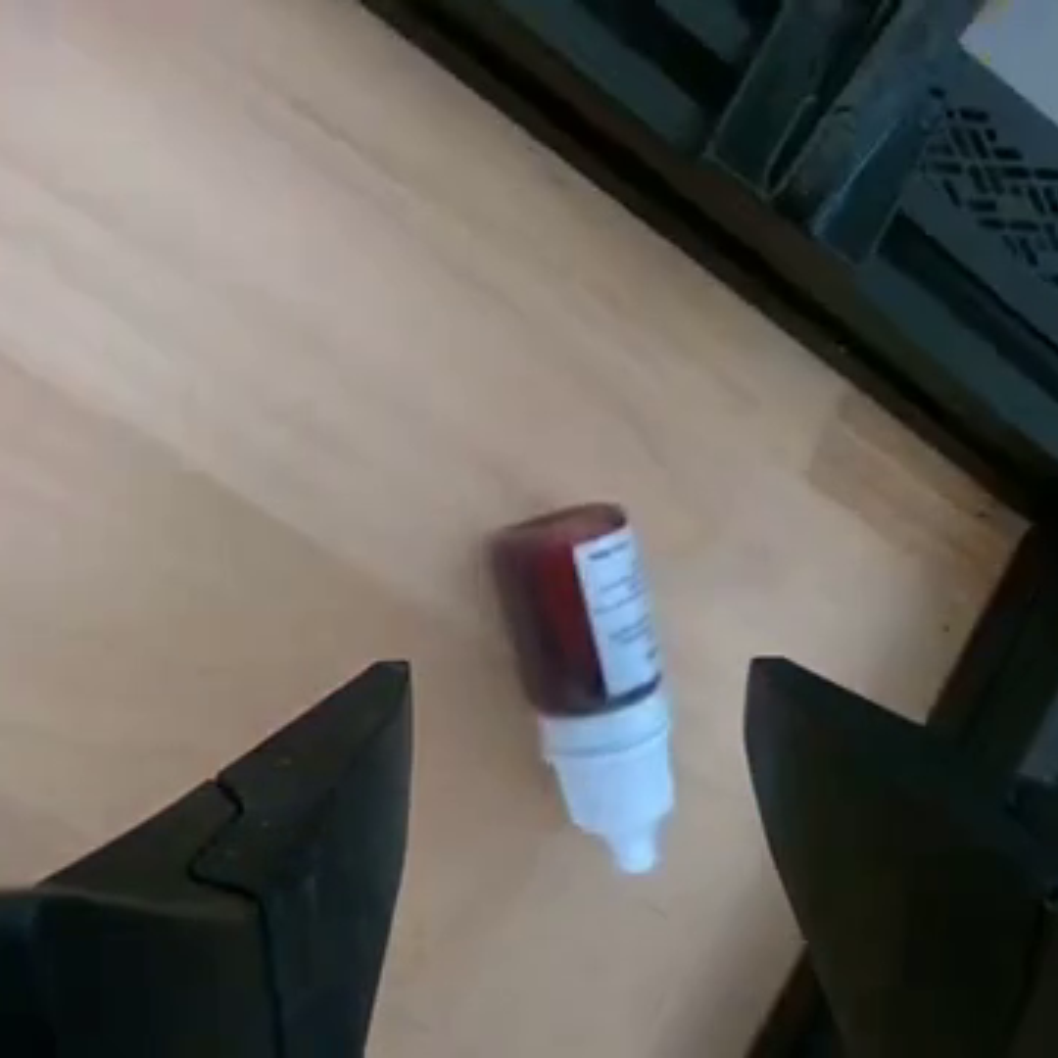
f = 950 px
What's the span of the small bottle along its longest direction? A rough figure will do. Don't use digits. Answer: Five centimetres.
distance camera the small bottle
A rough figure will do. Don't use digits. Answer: Twelve centimetres.
